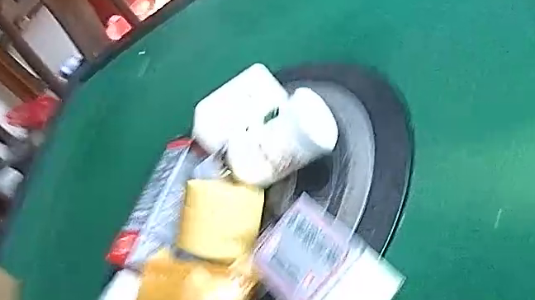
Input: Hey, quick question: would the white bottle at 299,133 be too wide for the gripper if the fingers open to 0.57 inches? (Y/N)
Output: Y
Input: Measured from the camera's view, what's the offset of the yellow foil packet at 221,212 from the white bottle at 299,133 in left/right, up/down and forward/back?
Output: 1.5 inches to the left; 1.5 inches down; 0.3 inches back
